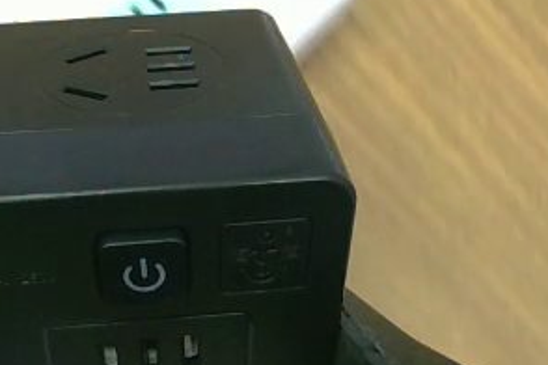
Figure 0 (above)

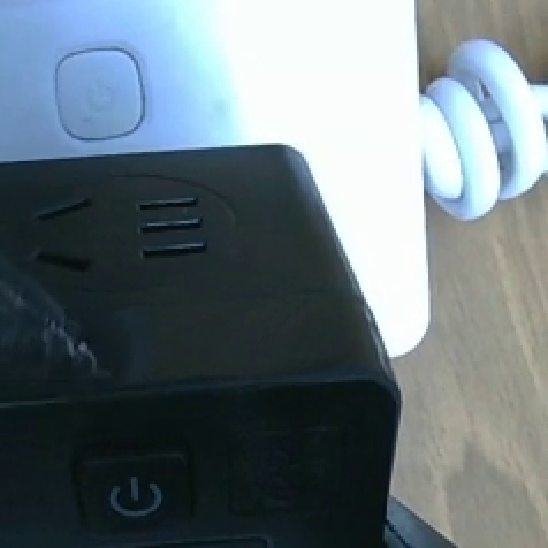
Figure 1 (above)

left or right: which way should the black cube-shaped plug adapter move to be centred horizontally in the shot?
right
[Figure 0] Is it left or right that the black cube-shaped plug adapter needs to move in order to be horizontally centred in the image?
right
